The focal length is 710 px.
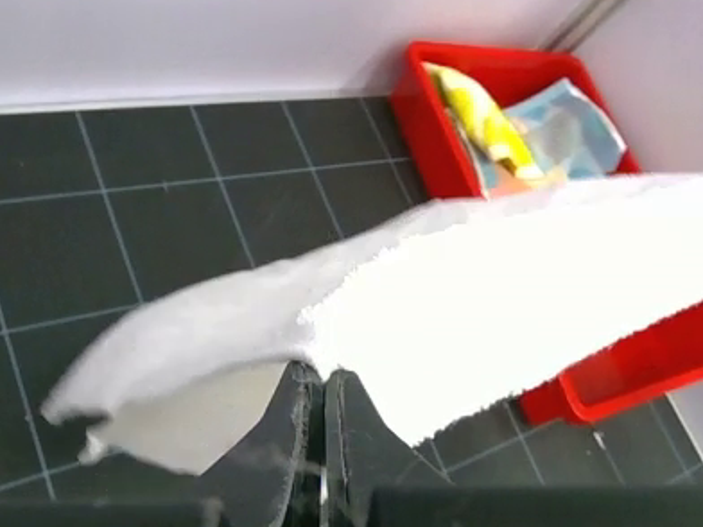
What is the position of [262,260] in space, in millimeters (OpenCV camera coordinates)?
(-81, -2, 641)

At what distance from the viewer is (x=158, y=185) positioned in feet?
2.055

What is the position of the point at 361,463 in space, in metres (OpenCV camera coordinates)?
(0.001, 0.025, 0.088)

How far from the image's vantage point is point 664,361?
81.2 cm

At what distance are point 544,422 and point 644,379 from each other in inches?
6.74

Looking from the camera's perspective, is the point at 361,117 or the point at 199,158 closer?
the point at 199,158

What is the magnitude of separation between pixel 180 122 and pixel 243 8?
0.401 feet

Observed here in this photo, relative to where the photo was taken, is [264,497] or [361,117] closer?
[264,497]

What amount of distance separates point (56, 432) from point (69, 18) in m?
0.316

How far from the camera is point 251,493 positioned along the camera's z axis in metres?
0.078

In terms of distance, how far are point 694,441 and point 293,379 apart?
82.1 centimetres

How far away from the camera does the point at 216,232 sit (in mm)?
633

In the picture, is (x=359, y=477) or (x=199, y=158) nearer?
(x=359, y=477)

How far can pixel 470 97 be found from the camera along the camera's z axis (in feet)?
2.534

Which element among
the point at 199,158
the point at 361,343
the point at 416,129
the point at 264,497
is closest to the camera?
the point at 264,497

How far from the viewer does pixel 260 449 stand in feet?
0.310

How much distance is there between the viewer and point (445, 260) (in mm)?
188

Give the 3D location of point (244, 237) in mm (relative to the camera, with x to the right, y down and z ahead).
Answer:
(-97, -23, 644)

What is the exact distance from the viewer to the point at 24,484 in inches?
18.24

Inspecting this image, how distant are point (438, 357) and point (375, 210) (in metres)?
0.558

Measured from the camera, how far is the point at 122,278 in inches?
22.35

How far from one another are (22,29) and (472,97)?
450 mm

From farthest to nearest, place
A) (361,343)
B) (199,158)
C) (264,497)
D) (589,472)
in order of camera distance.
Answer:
(589,472), (199,158), (361,343), (264,497)
